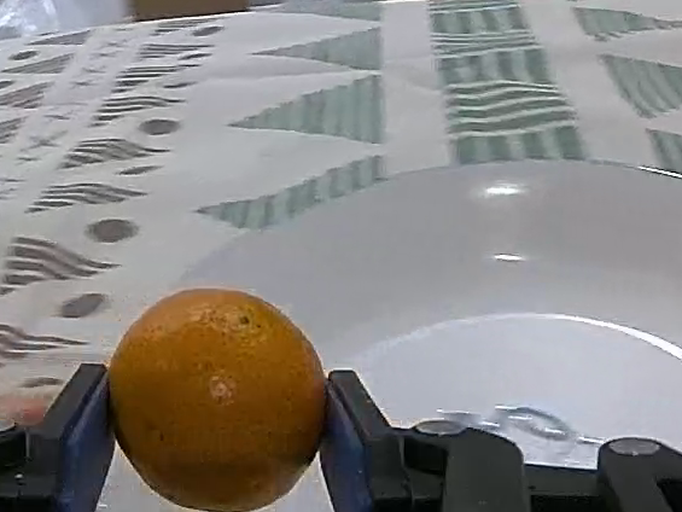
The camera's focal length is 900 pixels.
In this image, would the white plate @ (549, 303) be right or left of the orange @ (214, 379)? Answer: right
In this gripper camera view, is the orange @ (214, 379) too wide to fit between fingers that open to 1.6 cm? Yes or no? Answer: yes
If the robot picked up the white plate @ (549, 303) and set it down at the orange @ (214, 379), would the object move farther from the camera or closer to the camera? Answer: closer
